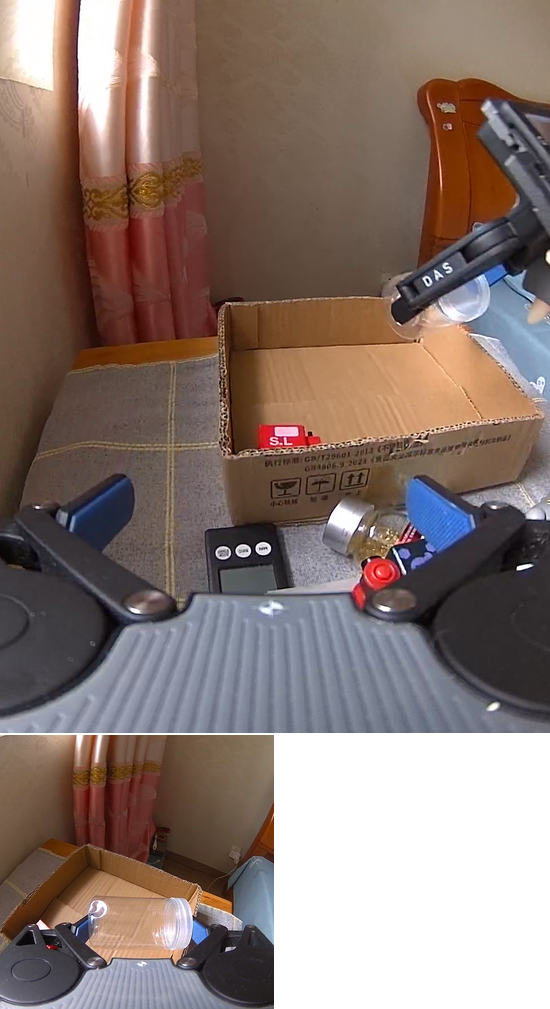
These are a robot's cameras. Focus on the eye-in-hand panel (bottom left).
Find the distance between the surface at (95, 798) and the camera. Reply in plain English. The depth is 44.1 centimetres.
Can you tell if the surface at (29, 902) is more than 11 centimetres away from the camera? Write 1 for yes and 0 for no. 1
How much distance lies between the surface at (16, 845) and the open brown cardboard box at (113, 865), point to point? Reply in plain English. Roughly 30.1 centimetres in a straight line.
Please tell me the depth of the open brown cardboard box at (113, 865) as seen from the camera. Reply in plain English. I'd say 33.1 centimetres.
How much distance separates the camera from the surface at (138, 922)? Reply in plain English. Estimated at 11.0 centimetres.
